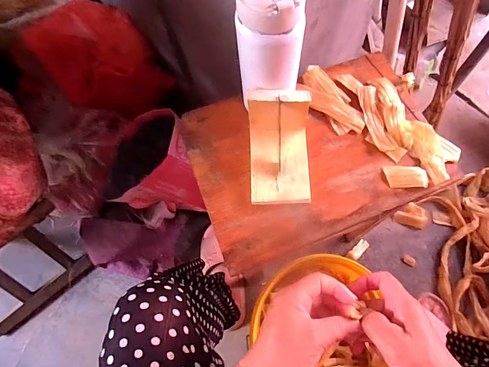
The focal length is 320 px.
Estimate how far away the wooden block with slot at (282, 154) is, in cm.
39.6
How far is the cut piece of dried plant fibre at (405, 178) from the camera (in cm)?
43.2
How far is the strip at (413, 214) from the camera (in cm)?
83.5
